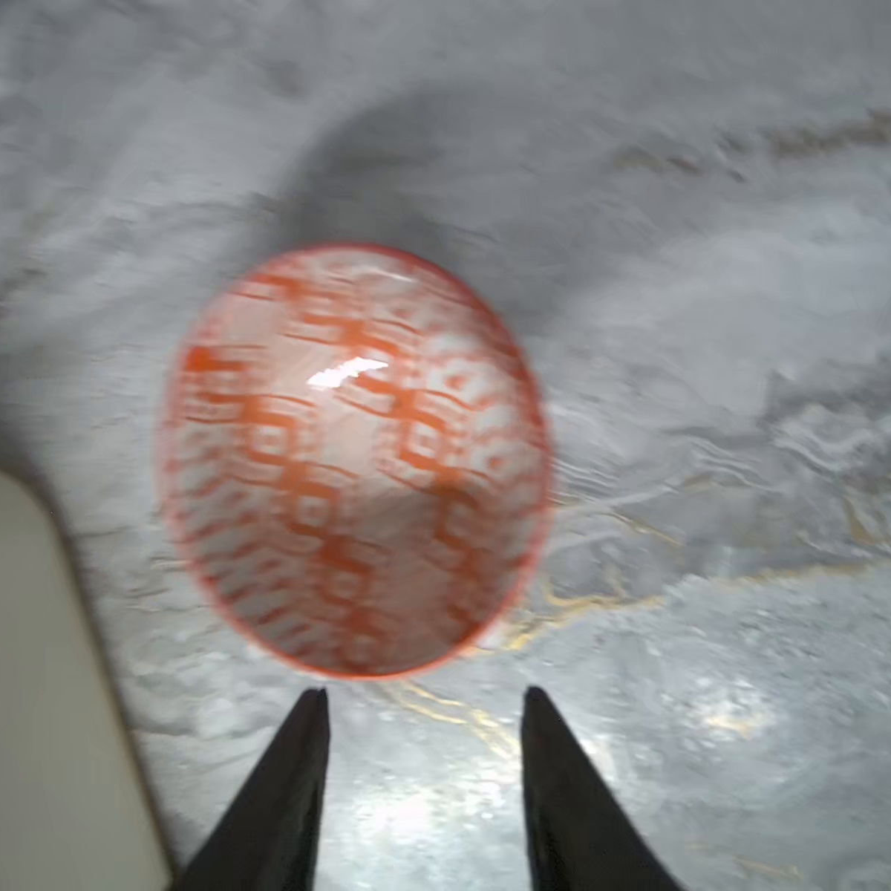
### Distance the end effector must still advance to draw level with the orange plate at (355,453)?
~10.9 centimetres.

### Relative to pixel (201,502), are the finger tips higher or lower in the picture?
Lower.

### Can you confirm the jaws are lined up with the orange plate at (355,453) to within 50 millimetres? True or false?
True.

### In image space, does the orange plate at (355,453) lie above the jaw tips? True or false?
True.

